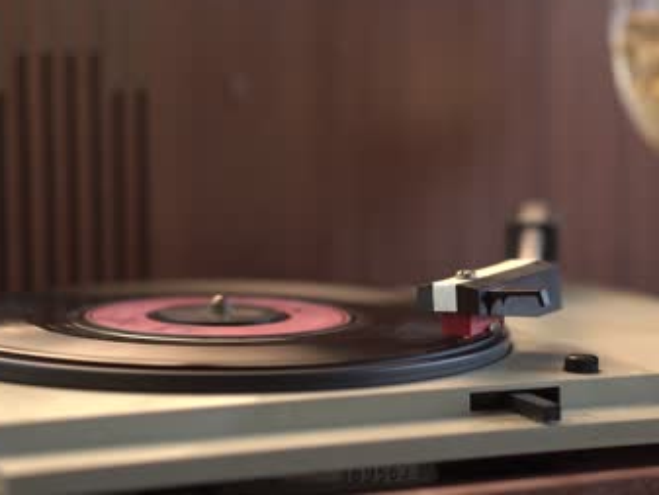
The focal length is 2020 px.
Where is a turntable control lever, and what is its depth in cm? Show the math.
Location: (521, 404)
Edge pixels: (470, 400), (560, 405)
Span in the image = √((560 - 470)² + (405 - 400)²) = 90 px
Physical span ≈ 2.6 cm
Depth = focal length · physical span / span in the image = 2020 · 2.6 / 90 = 58.4 cm
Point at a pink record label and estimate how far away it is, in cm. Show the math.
Location: (151, 325)
Edge pixels: (85, 315), (351, 317)
Span in the image = √((351 - 85)² + (317 - 315)²) = 266 px
Physical span ≈ 8.6 cm
Depth = focal length · physical span / span in the image = 2020 · 8.6 / 266 = 65.3 cm
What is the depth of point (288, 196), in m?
0.818
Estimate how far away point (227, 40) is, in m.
0.802
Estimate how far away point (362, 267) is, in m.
0.837
